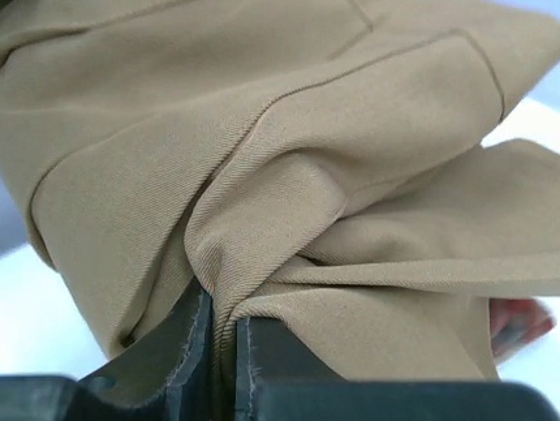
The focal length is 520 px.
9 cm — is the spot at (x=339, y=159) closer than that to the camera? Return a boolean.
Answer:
false
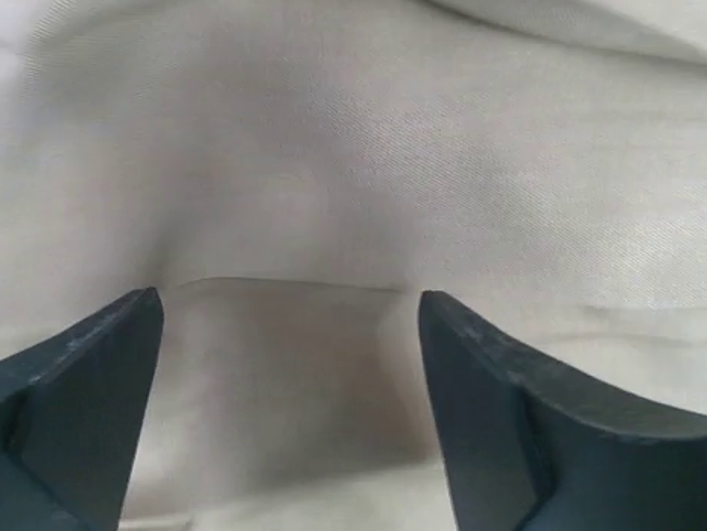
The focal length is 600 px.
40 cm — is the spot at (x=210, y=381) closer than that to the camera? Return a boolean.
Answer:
true
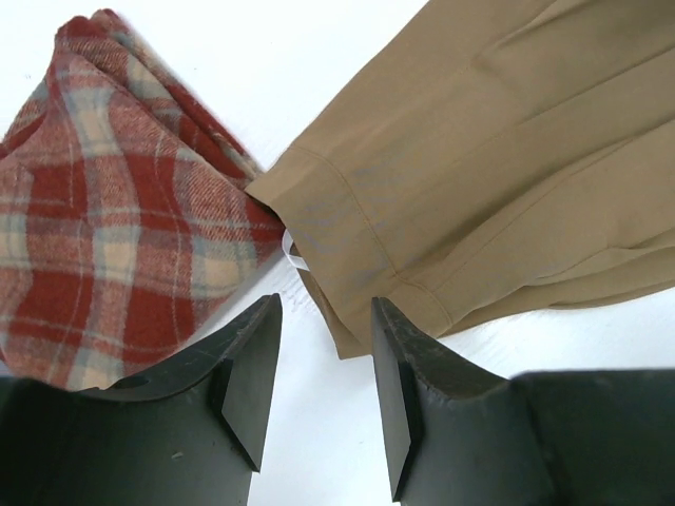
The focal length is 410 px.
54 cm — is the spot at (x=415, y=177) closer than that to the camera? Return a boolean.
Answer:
true
